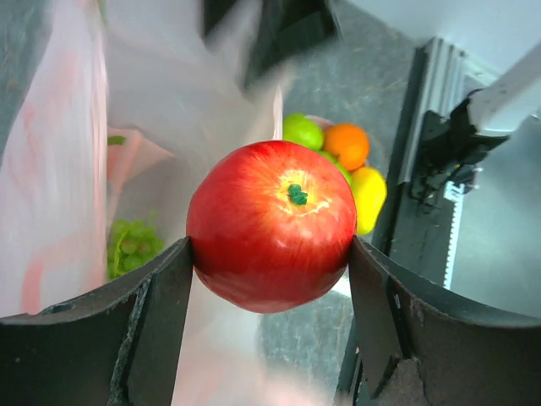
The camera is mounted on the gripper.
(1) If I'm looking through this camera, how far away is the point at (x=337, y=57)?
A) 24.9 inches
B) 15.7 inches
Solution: A
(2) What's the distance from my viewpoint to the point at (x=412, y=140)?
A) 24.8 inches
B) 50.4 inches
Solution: A
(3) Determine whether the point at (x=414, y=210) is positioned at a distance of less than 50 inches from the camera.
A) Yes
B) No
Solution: A
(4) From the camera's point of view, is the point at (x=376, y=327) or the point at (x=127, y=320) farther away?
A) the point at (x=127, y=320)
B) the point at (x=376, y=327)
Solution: B
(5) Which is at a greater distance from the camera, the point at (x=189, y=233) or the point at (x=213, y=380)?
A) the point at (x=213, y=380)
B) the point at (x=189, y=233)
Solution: A
